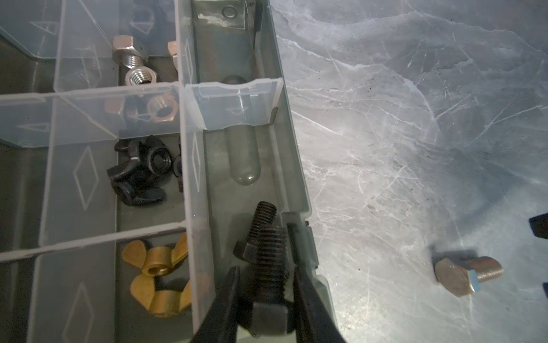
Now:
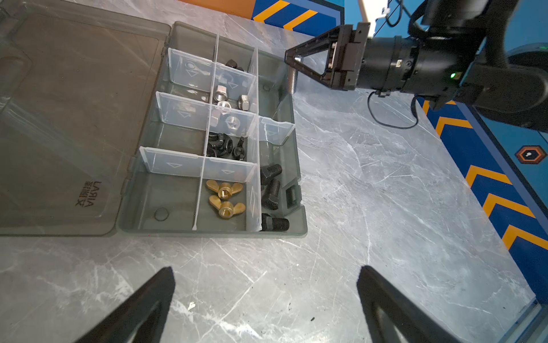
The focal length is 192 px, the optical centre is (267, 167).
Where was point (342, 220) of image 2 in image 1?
[411, 242]
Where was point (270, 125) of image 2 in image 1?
[221, 97]
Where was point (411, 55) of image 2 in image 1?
moved
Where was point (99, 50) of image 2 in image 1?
out of view
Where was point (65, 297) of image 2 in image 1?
out of view
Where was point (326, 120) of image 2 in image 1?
[355, 43]
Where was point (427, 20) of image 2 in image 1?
moved
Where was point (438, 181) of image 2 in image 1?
out of view
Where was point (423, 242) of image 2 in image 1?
out of view
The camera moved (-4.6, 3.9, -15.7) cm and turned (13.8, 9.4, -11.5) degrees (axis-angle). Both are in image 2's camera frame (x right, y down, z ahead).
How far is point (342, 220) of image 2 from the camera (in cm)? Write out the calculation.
Match in image 1: (411, 242)
Lens distortion: small
Corrected for the turn = (411, 242) rotated by (-13.8, -9.4, 11.5) degrees = (361, 317)
Parallax in y = 317 − 220 = 97 px
Pixels from centre = 317 − 167 = 150 px
Depth = (focal length × move down − pixels from centre × move ahead) ÷ parallax = (192 × 3.9 − 150 × (-15.7)) ÷ 97 = (748.8 − (-2355)) ÷ 97 = 3103.8 ÷ 97 = 32.0 cm
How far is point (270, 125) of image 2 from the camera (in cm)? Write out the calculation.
Match in image 1: (221, 97)
Lens distortion: small
Corrected for the turn = (221, 97) rotated by (-13.8, -9.4, 11.5) degrees = (201, 133)
Parallax in x = 201 − 270 = -69 px
Pixels from centre = 201 − 267 = -66 px
Depth = (focal length × move right − pixels from centre × move ahead) ÷ parallax = (192 × (-4.6) − (-66) × (-15.7)) ÷ (-69) = (-883.2 − 1036.2) ÷ (-69) = -1919.4 ÷ (-69) = 27.8 cm
